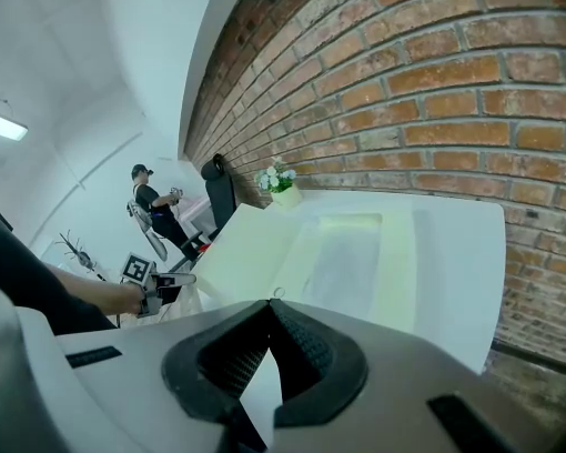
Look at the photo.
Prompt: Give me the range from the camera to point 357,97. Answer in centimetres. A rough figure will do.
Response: ~33 centimetres

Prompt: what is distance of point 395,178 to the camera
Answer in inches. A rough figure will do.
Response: ~16 inches

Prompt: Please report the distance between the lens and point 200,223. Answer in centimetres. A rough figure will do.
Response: ~261 centimetres

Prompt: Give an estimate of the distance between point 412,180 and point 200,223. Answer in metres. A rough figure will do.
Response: ~2.82 metres

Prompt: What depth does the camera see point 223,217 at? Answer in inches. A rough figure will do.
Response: ~53 inches

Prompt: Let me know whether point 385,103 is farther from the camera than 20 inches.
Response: No

